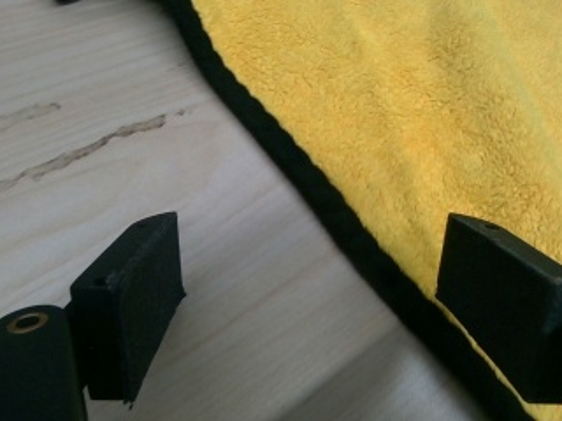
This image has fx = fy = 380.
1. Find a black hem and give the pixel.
column 318, row 199
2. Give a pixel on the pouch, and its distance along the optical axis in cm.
No pouch in view
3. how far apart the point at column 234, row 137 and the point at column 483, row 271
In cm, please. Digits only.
9.0
